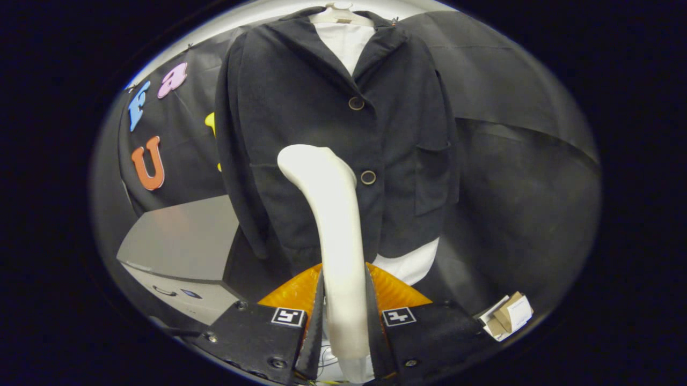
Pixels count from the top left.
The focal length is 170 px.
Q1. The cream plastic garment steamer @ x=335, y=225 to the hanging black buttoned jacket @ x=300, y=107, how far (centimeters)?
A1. 16.8 cm

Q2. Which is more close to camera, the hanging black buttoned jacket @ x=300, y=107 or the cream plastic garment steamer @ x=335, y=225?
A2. the cream plastic garment steamer

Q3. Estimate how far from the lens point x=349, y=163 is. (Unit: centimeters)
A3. 21.8 cm

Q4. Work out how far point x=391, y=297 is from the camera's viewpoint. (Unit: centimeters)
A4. 8.3 cm

